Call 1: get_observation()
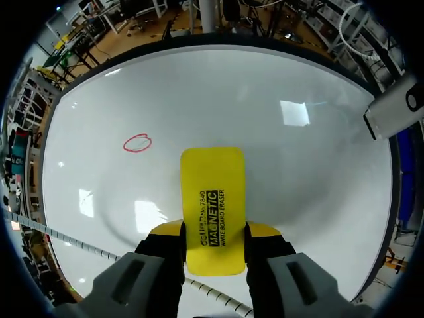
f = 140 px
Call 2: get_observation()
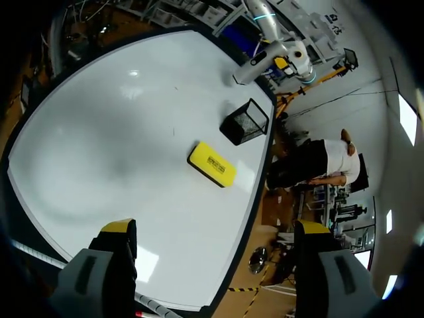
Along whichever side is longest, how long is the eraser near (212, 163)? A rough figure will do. 11 cm
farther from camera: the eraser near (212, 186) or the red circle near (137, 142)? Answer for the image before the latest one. the red circle
